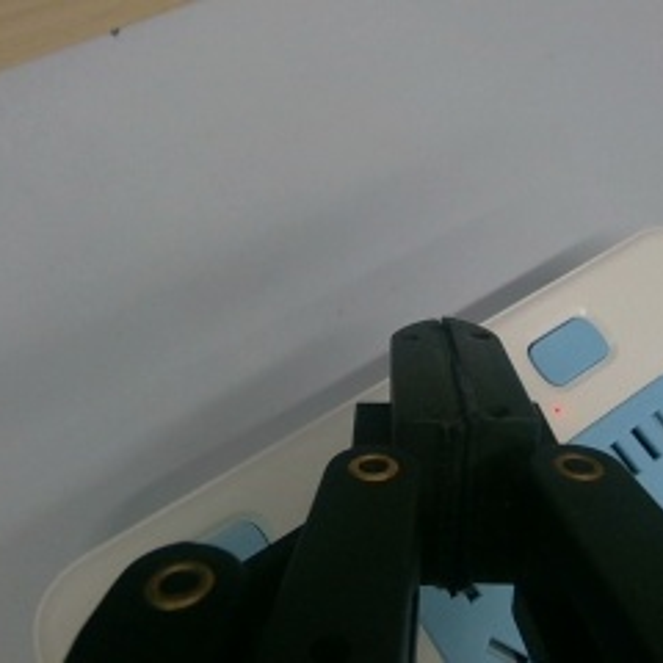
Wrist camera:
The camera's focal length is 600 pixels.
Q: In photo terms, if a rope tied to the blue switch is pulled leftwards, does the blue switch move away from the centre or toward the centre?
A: Toward the centre
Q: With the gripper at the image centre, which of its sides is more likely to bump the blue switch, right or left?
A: Right
